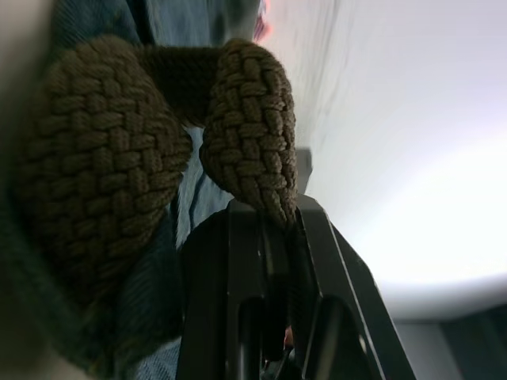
(1) Can I get the width of the braided strap at column 247, row 150 in cm?
Solution: For the braided strap at column 247, row 150, the width is 2.2 cm.
